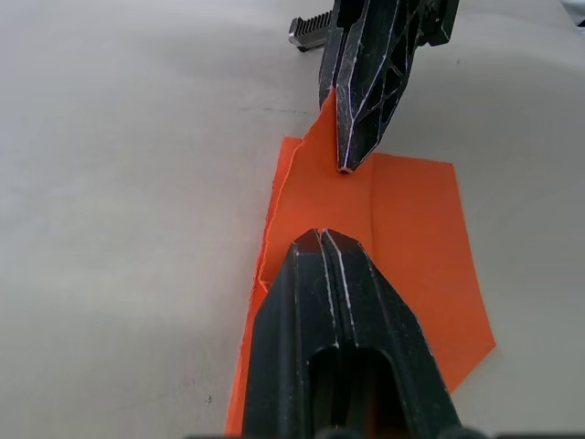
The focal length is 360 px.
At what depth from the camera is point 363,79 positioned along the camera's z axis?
12.3 centimetres

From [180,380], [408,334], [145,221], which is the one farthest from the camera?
[145,221]

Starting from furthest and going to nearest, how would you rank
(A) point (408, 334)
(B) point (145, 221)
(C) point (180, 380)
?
(B) point (145, 221), (C) point (180, 380), (A) point (408, 334)

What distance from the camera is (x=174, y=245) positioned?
0.440 feet

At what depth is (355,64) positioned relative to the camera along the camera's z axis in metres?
0.126

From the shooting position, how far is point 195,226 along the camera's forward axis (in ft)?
0.461

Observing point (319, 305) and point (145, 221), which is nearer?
point (319, 305)

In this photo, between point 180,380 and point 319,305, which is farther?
point 180,380

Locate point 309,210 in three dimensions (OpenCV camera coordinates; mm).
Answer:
(5, -3, 114)

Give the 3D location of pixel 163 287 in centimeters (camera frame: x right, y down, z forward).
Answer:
(-4.4, 2.3, 12.1)

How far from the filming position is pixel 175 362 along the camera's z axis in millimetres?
105

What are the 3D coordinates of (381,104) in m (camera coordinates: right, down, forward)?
(0.031, -0.040, 0.127)

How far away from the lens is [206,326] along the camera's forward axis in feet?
0.367

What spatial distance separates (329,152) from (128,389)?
9.6cm

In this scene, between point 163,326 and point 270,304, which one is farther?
point 163,326

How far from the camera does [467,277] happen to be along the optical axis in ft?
0.393

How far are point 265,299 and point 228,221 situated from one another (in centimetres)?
7.6

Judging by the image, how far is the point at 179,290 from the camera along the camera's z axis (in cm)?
12.1

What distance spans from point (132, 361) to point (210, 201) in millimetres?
68

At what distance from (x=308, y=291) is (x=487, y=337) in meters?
0.078

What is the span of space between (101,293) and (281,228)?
0.067 metres

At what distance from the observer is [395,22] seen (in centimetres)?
12.1

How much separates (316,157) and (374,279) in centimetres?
6.4
